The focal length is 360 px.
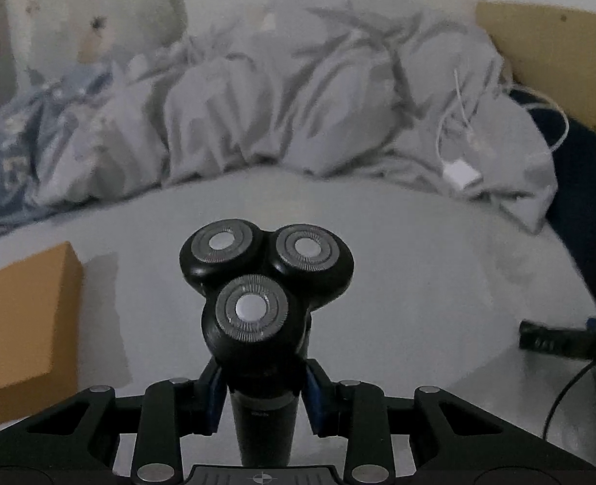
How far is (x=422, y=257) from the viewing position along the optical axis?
42.1 centimetres

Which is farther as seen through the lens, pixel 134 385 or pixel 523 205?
pixel 523 205

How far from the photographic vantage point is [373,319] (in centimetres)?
34.2

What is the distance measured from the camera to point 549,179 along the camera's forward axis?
48.0 cm

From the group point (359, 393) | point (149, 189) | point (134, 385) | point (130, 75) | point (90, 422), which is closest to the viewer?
point (90, 422)

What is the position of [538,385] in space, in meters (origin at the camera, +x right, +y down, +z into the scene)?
(0.217, 0.117, 0.253)

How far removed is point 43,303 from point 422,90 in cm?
74.1

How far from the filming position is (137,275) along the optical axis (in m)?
0.425

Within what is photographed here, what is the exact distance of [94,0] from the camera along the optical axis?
0.821m

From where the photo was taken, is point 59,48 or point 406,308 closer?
point 406,308

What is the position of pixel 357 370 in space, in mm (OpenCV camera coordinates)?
(52, 106, 293)

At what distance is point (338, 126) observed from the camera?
0.597m

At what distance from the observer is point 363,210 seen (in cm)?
52.0

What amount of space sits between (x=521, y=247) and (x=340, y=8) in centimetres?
64.8

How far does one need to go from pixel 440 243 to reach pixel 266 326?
410 mm

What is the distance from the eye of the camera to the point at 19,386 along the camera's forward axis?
233 millimetres

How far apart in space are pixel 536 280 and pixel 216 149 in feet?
1.842

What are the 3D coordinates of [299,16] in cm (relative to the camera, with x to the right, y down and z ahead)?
(1.5, -51.2, 71.4)

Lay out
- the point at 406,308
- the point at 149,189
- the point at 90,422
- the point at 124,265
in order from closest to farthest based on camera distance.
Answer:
1. the point at 90,422
2. the point at 406,308
3. the point at 124,265
4. the point at 149,189

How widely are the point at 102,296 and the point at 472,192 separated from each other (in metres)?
0.551

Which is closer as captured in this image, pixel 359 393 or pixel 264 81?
pixel 359 393

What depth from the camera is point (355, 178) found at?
0.606 meters

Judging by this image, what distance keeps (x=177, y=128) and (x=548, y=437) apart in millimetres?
720
